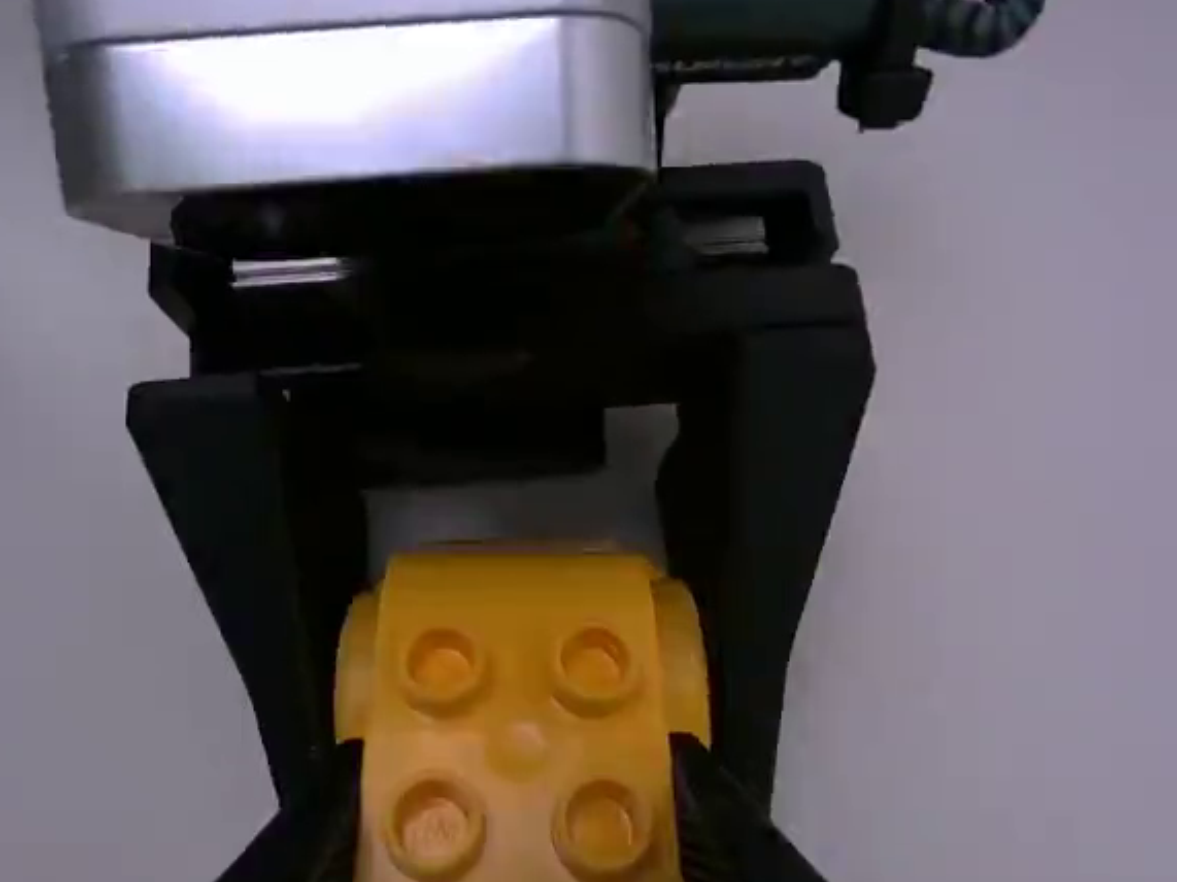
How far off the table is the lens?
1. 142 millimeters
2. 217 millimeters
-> 1
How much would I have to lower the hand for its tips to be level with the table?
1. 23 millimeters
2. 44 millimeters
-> 2
